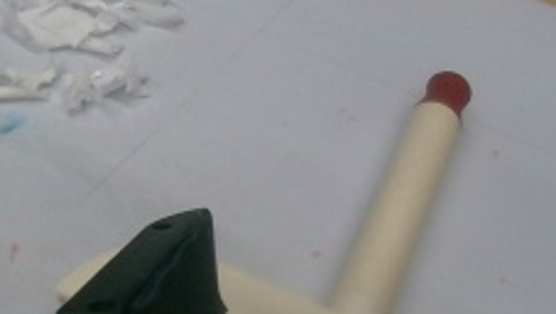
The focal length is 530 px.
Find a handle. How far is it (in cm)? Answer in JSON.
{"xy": [398, 219], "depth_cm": 21.3}
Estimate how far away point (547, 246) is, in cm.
22.8
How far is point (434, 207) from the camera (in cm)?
22.8
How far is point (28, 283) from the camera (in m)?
0.171
